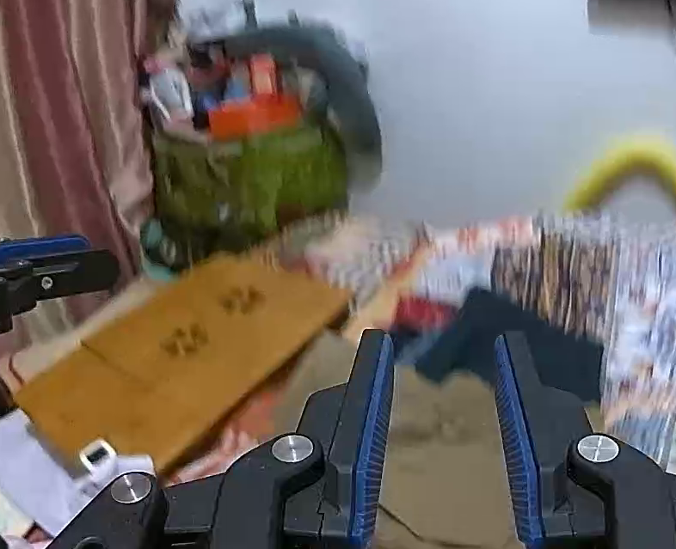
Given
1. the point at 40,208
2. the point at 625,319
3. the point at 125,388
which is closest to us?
the point at 625,319

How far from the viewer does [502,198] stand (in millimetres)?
1579

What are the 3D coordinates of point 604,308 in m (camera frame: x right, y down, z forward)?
(0.348, 0.050, 0.641)

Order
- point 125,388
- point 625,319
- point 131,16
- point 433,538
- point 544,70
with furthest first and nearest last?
point 131,16 → point 544,70 → point 125,388 → point 625,319 → point 433,538

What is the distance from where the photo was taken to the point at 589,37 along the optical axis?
1.20 metres

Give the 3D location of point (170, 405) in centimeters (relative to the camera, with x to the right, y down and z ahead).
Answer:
(-22.8, 17.6, 67.7)

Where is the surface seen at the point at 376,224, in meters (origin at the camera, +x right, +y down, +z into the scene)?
(0.084, -0.110, 1.174)

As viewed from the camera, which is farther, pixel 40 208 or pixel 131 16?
pixel 131 16

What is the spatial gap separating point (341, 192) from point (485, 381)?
4.463 ft

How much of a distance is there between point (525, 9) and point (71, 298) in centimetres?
162.0

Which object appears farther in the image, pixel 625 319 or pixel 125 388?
pixel 125 388

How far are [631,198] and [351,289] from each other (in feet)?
2.97

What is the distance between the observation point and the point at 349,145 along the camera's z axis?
1751mm

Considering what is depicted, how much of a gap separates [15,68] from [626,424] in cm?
173.0

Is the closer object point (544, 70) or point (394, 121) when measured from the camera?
point (544, 70)

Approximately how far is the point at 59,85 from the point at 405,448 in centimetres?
155.6

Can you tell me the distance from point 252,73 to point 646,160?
117.7 cm

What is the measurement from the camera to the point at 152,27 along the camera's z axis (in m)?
1.75

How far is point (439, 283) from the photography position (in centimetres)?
75.6

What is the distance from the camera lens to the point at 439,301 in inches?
28.23

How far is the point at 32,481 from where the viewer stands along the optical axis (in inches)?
25.78

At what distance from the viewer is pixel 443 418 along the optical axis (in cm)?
46.4

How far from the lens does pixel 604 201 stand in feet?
4.49
